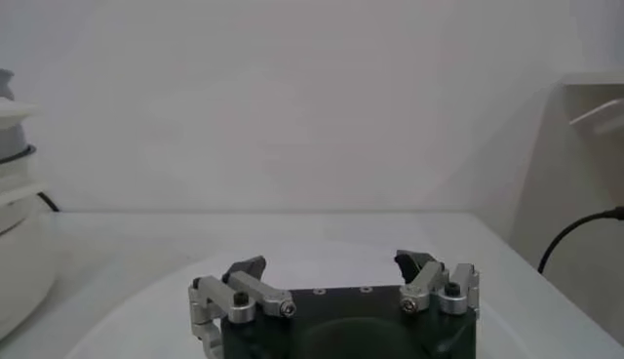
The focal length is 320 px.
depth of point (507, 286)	33.6 cm
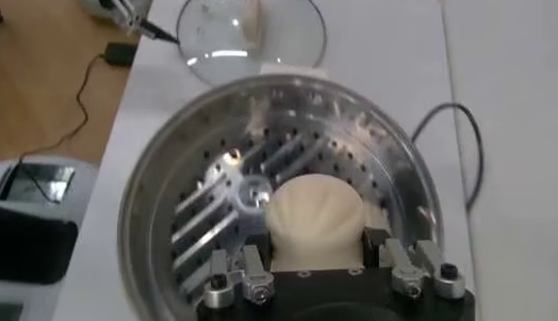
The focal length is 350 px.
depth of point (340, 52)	66.6 cm
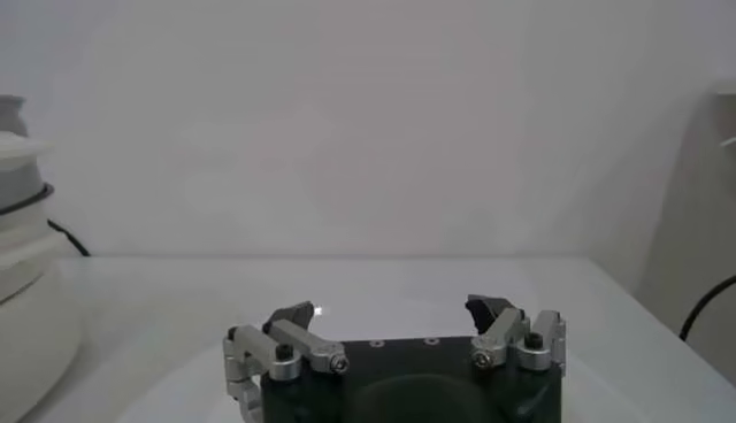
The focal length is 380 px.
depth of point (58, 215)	56.0 cm
